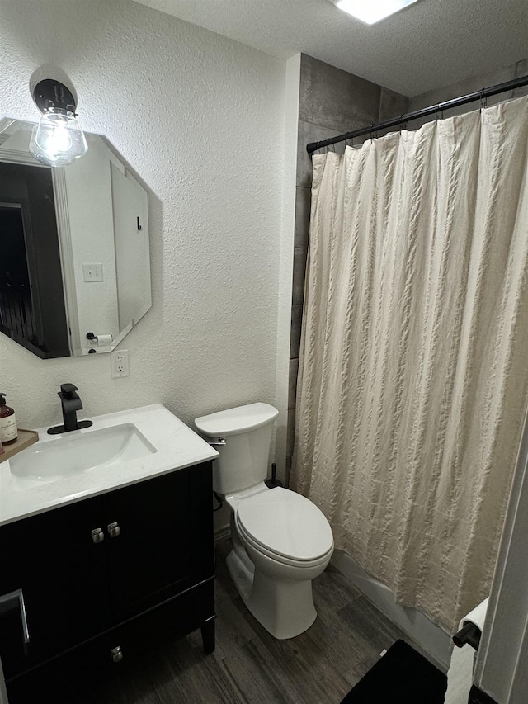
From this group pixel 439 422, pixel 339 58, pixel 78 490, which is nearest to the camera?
pixel 78 490

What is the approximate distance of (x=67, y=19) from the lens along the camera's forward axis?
1.36 m

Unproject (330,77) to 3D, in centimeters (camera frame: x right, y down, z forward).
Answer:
(32, -130, 190)

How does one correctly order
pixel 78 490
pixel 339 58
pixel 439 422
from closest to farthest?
pixel 78 490, pixel 439 422, pixel 339 58

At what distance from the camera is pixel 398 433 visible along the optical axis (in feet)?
5.44

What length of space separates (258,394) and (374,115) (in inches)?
63.3

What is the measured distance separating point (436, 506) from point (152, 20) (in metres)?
2.14

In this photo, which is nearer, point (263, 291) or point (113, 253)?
point (113, 253)

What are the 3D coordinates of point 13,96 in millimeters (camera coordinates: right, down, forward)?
(-829, -844, 1324)

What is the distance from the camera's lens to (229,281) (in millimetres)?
1944

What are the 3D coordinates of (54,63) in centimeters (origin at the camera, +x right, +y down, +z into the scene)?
(-71, -98, 136)

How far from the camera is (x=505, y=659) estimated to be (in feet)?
1.35

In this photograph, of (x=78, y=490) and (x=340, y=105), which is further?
(x=340, y=105)

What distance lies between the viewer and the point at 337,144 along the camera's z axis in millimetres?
1981

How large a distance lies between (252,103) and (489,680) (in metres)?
2.07

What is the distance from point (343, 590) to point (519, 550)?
71.8 inches

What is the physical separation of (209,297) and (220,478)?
2.78 ft

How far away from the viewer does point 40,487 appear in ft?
3.93

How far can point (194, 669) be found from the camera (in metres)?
1.55

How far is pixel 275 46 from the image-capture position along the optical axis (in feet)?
5.74

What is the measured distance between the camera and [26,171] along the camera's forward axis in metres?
1.39

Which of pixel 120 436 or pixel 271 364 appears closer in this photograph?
pixel 120 436

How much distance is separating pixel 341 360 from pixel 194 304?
73 centimetres
